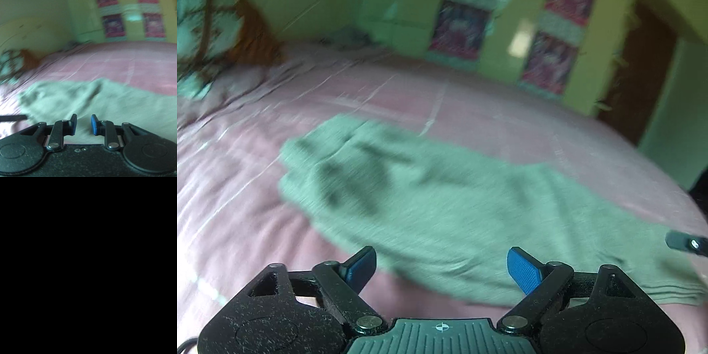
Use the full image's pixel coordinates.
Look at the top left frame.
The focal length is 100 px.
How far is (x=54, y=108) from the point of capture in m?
0.279

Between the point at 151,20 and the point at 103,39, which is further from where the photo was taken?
the point at 103,39

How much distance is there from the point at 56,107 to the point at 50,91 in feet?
0.324

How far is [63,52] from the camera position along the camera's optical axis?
113.1cm

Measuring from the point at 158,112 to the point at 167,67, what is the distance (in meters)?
0.339

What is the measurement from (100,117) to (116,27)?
1936mm

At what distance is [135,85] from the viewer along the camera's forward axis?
12.49 inches

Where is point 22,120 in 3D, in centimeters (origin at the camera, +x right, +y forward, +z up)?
(-20.1, 24.8, -9.5)

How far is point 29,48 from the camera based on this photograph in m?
1.011

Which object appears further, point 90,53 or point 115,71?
point 90,53

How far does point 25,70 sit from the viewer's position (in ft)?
2.373

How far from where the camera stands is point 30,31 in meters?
0.992

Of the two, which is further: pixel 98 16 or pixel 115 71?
pixel 98 16

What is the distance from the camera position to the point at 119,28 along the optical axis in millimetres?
1608

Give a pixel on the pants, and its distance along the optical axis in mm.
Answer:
(114, 102), 253 mm

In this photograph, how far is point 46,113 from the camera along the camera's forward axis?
0.876 feet

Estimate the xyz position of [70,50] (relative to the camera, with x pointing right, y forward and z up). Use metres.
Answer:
(-0.223, 1.168, 0.475)

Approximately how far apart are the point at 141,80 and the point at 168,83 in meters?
0.106
